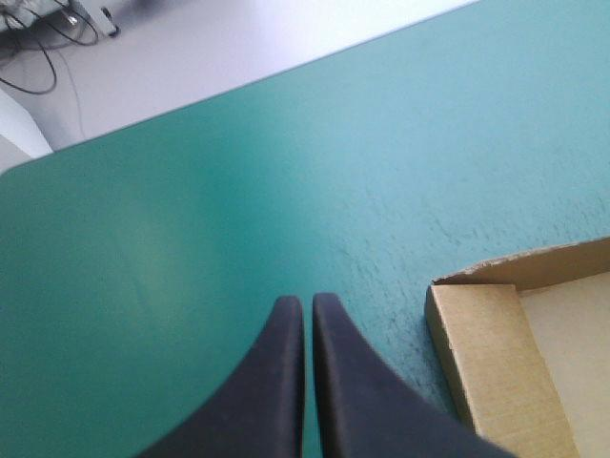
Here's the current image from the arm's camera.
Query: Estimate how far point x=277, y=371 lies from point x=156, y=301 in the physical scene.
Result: Somewhere around 45.7cm.
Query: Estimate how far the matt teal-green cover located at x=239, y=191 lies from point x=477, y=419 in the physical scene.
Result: Somewhere around 32.4cm.
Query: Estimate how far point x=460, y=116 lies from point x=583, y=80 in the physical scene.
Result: Somewhere around 13.3cm.
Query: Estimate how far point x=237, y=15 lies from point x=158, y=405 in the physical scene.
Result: Somewhere around 113.2cm.
